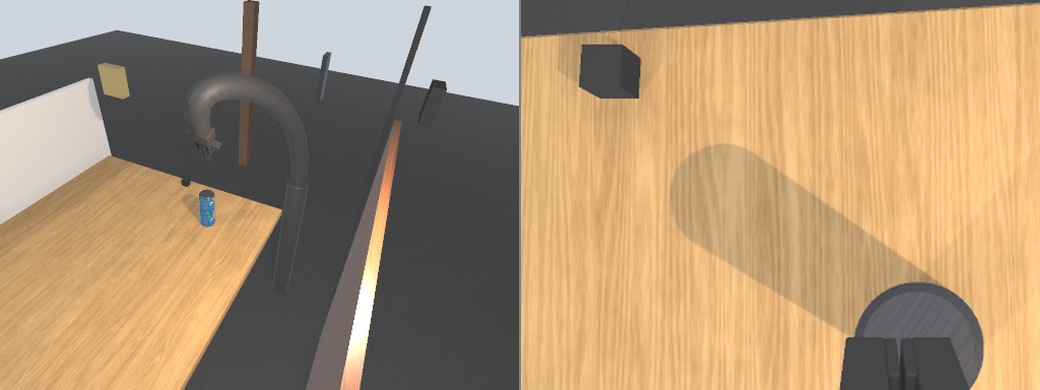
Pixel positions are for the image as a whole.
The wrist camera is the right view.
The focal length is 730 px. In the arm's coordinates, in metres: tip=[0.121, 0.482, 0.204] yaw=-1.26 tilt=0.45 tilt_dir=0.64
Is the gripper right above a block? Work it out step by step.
Block: pixel (610, 71)
Where the gripper would land: (928, 342)
Gap right in the picture ≈ -0.195 m
Gap up in the picture ≈ 0.152 m
Picture right, in the arm's axes = (cos(yaw), sin(yaw)) = (cos(-1.26), sin(-1.26)) = (0.306, -0.952)
Picture up, in the arm's axes = (-sin(yaw), cos(yaw)) = (0.952, 0.306)
Move = gap right × picture right + gap up × picture up = -0.195 × (0.306, -0.952) + 0.152 × (0.952, 0.306) = (0.085, 0.232) m
Target = tip + move = (0.121, 0.482) + (0.085, 0.232) = (0.206, 0.714) m
Distance to move = √(0.085² + 0.232²) = 0.247 m
Lined up (within 0.02 m)? 0.247 ≥ 0.02, so no
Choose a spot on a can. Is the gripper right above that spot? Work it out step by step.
Can: pixel (926, 319)
Where the gripper would land: (928, 342)
Gap right in the picture ≈ -0.001 m
Gap up in the picture ≈ 0.009 m
Picture right, in the arm's axes = (cos(yaw), sin(yaw)) = (cos(-1.26), sin(-1.26)) = (0.306, -0.952)
Picture up, in the arm's axes = (-sin(yaw), cos(yaw)) = (0.952, 0.306)
Move = gap right × picture right + gap up × picture up = -0.001 × (0.306, -0.952) + 0.009 × (0.952, 0.306) = (0.008, 0.004) m
Target = tip + move = (0.121, 0.482) + (0.008, 0.004) = (0.129, 0.486) m
Distance to move = √(0.008² + 0.004²) = 0.009 m
Lined up (within 0.02 m)? 0.009 < 0.02, so yes
